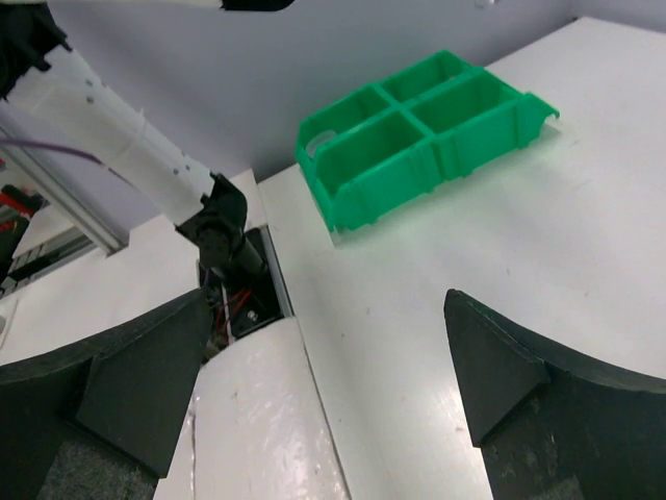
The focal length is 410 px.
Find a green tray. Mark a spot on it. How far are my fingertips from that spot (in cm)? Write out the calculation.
Where the fingertips would meet: pixel (325, 299), depth: about 14.9 cm
Green tray: pixel (414, 130), depth: about 56.2 cm
Ahead = object depth - fingertip depth = 56.2 - 14.9 = 41.3 cm
Right of the fingertips: about 10.6 cm
Down from the fingertips: about -17.9 cm
Total distance = sqrt(ahead^2 + right^2 + down^2) = sqrt(41.3^2 + 10.6^2 + (-17.9)^2) = 46.2 cm
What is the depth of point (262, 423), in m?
0.42
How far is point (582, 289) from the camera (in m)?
0.40
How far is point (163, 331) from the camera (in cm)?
11.1
